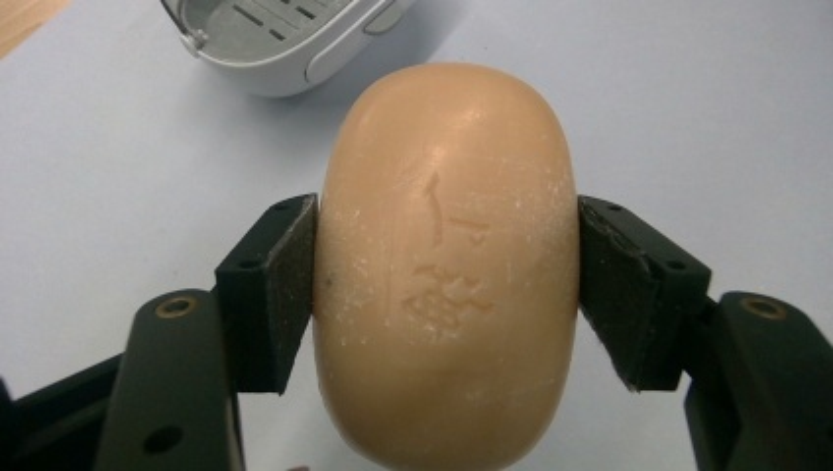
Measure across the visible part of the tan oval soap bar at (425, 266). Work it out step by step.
True size ≈ 5.7 cm
Opposite edges: (315, 266), (576, 266)
Apparent size = 576 - 315 = 261 px
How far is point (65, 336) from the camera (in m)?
0.192
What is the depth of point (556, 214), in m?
0.090
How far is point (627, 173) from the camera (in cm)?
21.0
